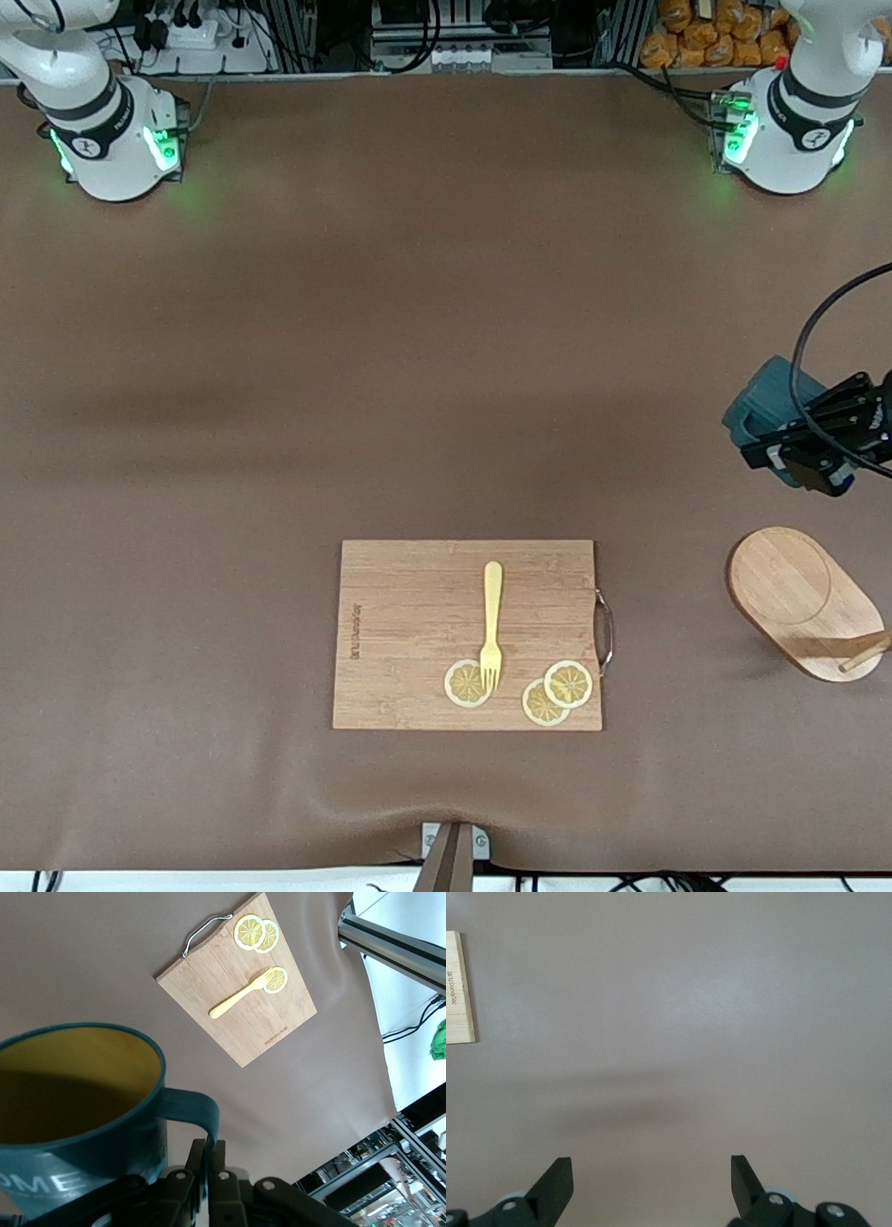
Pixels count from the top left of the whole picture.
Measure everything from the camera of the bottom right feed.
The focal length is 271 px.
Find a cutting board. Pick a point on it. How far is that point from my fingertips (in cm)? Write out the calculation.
Where the fingertips would meet: pixel (653, 1158), depth ≈ 16.4 cm
Cutting board: pixel (459, 986), depth ≈ 58.5 cm
Forward = object depth − fingertip depth = 58.5 − 16.4 = 42.1 cm
Right of the fingertips ≈ -45.3 cm
Down from the fingertips ≈ -22.2 cm
Straight-line distance = √(forward² + right² + down²) = √(42.1² + (-45.3)² + (-22.2)²) = 65.7 cm
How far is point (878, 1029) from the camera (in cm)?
58.2
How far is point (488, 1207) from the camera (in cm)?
65.5
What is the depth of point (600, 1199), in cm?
64.7
